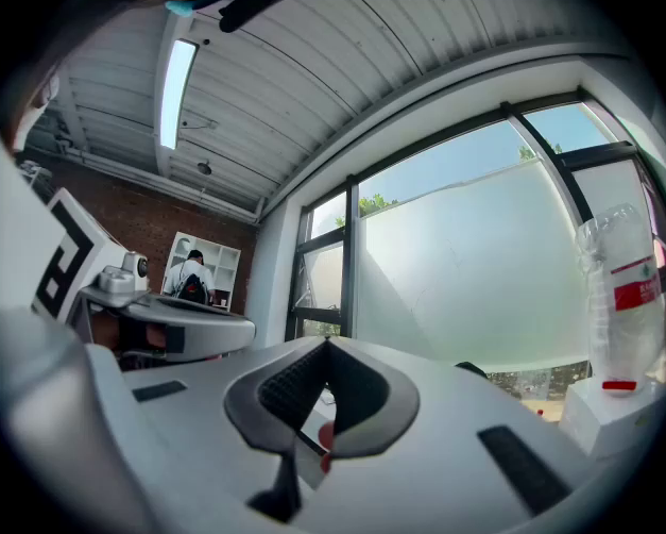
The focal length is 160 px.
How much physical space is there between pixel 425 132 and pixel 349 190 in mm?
904

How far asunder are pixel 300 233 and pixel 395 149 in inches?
59.47

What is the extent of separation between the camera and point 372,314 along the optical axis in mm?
1210

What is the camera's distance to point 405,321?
101.2cm

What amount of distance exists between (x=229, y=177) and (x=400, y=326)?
107.27 inches

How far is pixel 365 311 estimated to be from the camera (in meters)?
1.26

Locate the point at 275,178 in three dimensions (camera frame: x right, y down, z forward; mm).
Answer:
(-815, -1255, 2016)

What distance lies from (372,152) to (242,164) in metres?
1.63

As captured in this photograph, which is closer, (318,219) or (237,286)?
(318,219)

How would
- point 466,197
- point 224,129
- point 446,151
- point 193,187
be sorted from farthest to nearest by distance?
point 193,187 > point 224,129 > point 446,151 > point 466,197

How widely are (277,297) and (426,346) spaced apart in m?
1.55

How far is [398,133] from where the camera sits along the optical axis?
106.7 cm

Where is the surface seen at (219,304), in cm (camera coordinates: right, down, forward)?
(-163.4, 55.8, 200.7)

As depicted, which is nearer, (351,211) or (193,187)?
(351,211)

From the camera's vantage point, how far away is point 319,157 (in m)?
1.49

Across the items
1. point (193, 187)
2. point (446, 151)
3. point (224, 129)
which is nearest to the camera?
point (446, 151)

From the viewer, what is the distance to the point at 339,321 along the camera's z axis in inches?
52.74

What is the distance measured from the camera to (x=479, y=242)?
75.9 cm

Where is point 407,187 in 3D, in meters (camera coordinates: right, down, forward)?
(0.631, -0.665, 1.197)

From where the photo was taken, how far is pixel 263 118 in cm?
116.7

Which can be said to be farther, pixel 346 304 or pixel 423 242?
pixel 346 304

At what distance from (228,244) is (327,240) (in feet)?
5.97

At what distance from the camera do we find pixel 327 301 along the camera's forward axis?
1.66 meters
